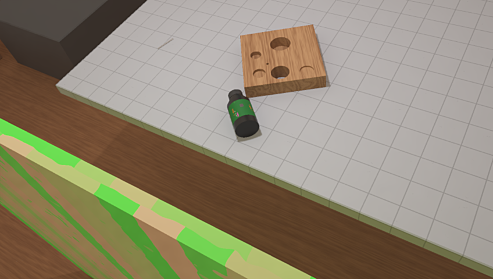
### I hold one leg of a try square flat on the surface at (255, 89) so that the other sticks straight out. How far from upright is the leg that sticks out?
90 degrees

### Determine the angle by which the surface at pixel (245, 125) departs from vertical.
0 degrees

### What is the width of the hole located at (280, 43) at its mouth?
45 millimeters

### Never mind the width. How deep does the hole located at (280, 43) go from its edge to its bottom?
25 millimeters

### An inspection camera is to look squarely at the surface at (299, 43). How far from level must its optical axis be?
90 degrees

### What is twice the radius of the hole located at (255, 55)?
24 millimeters

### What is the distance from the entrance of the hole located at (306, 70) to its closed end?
4 millimeters

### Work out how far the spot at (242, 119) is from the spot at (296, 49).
226 millimeters

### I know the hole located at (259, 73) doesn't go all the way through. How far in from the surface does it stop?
7 millimeters

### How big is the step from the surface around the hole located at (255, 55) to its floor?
10 millimeters

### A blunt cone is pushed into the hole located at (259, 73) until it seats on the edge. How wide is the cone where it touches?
27 millimeters

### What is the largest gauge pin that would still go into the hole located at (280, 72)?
39 millimeters

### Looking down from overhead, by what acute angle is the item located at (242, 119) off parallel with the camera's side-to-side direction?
75 degrees

